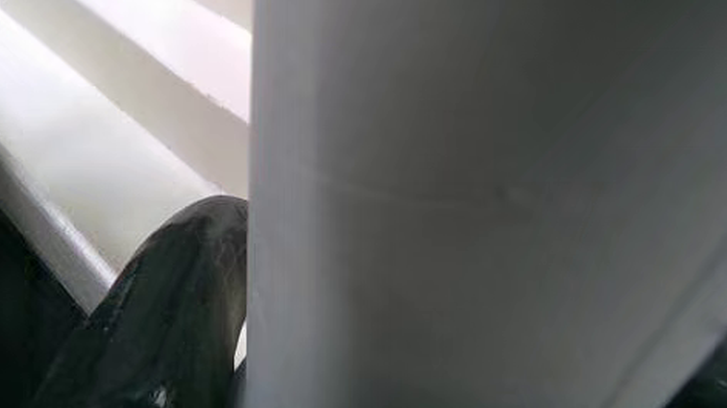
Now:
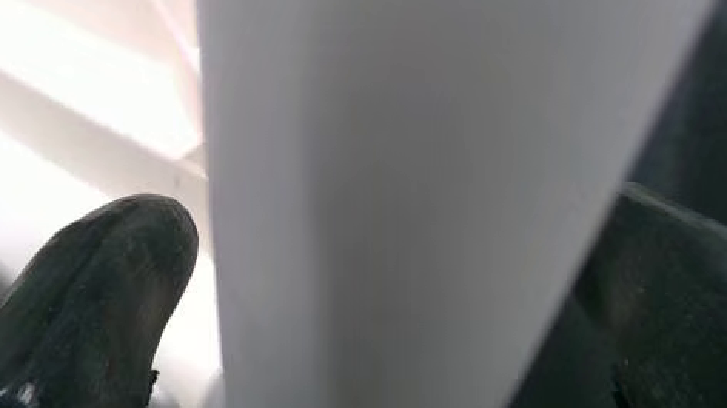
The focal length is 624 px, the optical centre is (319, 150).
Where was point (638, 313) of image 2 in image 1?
on the gripper
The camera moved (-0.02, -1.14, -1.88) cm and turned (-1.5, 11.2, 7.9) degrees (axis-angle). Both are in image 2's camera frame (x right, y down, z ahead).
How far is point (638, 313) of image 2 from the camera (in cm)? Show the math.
Match in image 1: it moves with the camera, so can't triangulate
Depth ≈ 7.4 cm
